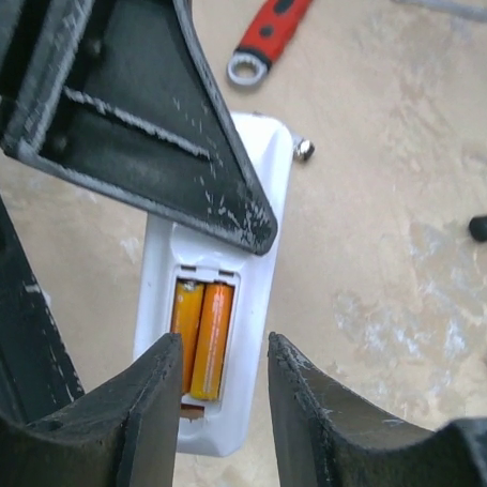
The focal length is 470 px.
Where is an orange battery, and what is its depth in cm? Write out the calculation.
Location: (217, 297)
Edges: (203, 400), (220, 283)
Size in the image = sqrt((220 - 203)^2 + (400 - 283)^2) = 118 px
True size: about 4.3 cm
Depth = focal length * true size / size in the image = 470 * 4.3 / 118 = 17.1 cm
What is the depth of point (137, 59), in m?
0.142
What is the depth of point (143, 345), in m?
0.174
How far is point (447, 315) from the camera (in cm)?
32.8
